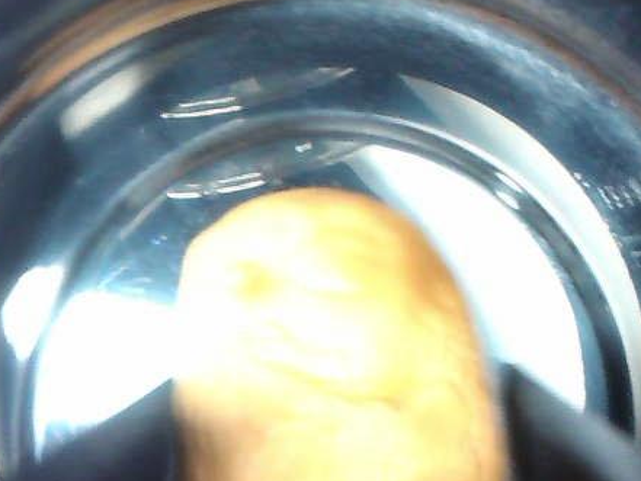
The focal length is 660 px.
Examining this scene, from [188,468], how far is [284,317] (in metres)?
0.027

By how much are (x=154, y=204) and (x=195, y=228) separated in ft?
0.038

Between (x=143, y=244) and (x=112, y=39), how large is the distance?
50 millimetres

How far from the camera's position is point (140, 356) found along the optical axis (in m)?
0.159

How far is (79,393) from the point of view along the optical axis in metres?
0.157

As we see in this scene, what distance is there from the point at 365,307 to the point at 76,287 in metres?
0.091

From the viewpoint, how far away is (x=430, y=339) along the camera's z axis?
96mm

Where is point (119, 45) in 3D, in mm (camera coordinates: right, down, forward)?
(-40, -39, 134)

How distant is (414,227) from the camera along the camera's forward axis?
0.110m

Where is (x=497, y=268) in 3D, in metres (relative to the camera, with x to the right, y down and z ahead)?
(0.044, 0.007, 0.161)

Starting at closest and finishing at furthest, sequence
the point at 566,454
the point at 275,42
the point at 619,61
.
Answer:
the point at 566,454 → the point at 619,61 → the point at 275,42

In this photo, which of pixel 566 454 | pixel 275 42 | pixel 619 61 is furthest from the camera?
pixel 275 42

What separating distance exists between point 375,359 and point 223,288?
0.025 metres

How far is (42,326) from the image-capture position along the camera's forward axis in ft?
0.511

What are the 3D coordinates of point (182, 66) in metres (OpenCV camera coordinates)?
(-0.030, -0.038, 0.144)

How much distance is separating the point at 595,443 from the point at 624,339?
0.068m

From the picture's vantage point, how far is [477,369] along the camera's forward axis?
0.101m

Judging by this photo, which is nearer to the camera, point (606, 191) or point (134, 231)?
point (606, 191)

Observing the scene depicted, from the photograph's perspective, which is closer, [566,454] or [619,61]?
[566,454]

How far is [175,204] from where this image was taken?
161 millimetres

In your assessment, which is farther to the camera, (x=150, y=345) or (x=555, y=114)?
(x=150, y=345)

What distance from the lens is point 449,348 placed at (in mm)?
98

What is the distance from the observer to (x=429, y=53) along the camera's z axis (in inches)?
5.55
